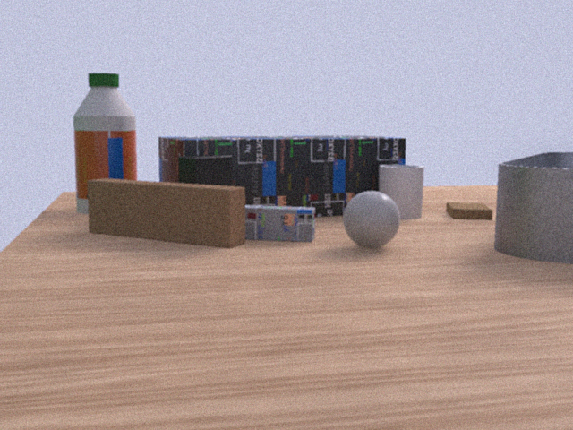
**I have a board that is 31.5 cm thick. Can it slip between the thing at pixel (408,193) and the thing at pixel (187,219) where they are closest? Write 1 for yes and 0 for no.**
0

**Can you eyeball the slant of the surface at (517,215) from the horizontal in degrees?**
90

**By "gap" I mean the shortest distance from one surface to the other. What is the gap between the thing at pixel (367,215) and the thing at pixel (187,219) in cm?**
7.5

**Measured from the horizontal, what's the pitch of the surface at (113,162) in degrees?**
90

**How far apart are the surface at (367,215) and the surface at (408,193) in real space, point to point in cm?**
17.3

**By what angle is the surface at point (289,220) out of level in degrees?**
90

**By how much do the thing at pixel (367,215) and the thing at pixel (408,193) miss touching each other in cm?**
12.9

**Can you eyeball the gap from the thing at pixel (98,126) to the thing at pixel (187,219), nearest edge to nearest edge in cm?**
9.0

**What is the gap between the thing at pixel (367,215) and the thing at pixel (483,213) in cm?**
15.6

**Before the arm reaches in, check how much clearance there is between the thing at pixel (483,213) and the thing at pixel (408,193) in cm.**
2.9

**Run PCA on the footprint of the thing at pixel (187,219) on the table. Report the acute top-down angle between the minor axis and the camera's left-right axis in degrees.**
62

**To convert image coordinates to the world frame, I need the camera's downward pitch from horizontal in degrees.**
8

